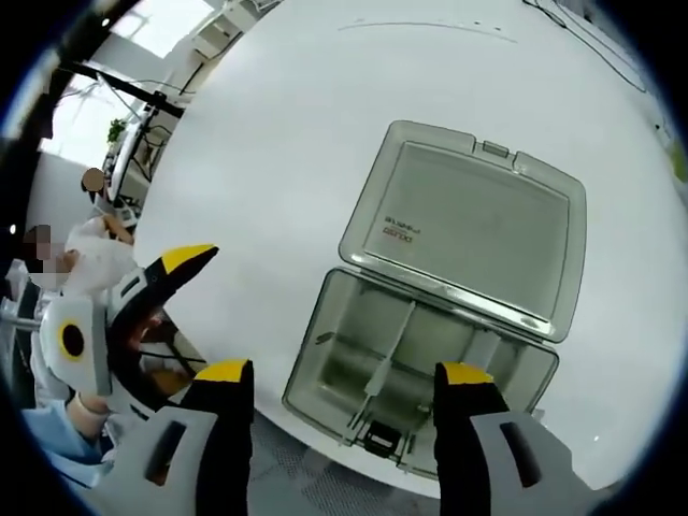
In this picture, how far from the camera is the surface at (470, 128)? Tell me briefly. Looks like 15.2 cm.
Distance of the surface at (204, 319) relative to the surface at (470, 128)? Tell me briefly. Around 36.7 cm.
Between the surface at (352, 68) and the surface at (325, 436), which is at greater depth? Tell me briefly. The surface at (352, 68), I'd say.
